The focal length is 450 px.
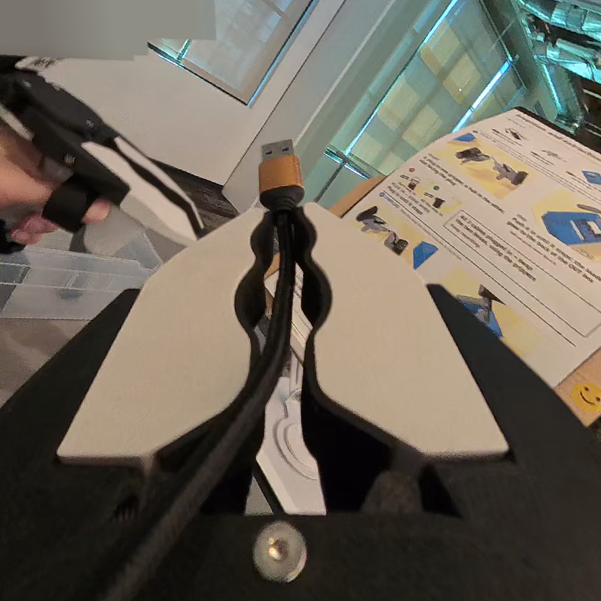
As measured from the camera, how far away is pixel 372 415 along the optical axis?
7.3 cm

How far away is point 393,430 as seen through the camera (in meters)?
0.071

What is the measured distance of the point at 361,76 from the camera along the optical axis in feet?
11.469

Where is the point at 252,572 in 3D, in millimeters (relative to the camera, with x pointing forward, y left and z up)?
(54, 5, -29)

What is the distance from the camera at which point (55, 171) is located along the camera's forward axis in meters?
0.266

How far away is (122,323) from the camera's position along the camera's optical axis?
8.7 centimetres

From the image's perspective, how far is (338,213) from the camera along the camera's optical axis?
0.565 metres

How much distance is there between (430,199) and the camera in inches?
20.46

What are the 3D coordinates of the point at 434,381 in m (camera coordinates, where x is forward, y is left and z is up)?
(0.078, -0.022, -0.013)

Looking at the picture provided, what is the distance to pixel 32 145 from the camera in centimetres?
24.9

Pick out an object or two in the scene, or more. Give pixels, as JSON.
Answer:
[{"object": "braided usb cable", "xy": [284, 293]}]
